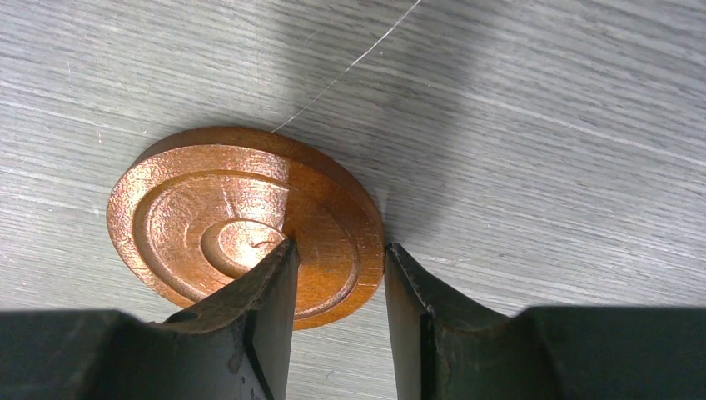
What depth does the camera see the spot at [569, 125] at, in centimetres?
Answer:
10.9 centimetres
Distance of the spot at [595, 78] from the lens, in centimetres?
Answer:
10.0 centimetres
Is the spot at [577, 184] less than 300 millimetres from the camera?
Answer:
yes
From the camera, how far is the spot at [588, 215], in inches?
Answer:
5.2 inches
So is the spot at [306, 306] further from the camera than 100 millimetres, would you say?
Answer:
yes
